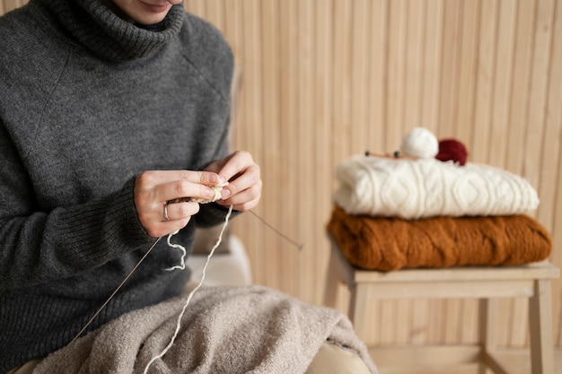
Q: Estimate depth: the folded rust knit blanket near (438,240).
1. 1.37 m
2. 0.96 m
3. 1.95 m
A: 1.
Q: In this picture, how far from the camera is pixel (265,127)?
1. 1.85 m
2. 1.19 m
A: 1.
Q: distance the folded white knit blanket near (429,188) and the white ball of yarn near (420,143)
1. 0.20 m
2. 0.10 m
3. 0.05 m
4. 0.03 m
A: 2.
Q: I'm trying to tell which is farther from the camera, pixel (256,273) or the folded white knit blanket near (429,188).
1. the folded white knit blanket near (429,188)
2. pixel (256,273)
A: 2.
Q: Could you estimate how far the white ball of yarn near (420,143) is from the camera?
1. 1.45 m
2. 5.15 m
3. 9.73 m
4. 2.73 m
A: 1.
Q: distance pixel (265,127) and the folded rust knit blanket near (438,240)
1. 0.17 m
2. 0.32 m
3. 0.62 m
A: 3.
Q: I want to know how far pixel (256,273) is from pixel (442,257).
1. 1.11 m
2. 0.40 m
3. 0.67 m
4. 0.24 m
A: 3.
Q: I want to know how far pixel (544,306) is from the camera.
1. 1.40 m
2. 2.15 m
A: 1.
